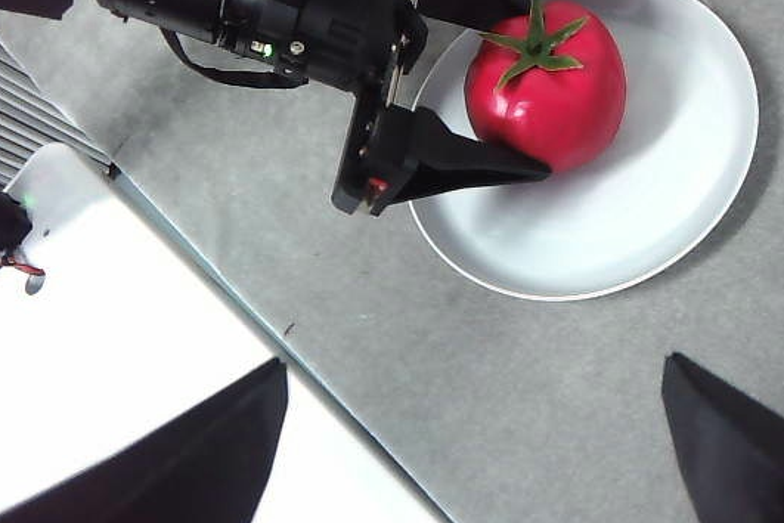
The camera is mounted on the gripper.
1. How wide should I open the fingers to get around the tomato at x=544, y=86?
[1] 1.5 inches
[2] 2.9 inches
2
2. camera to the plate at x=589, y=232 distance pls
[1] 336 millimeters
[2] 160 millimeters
1
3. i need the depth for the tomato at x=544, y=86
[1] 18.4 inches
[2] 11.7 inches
2
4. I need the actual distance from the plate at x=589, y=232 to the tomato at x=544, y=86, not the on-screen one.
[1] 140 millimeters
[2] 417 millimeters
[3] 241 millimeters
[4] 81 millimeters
4
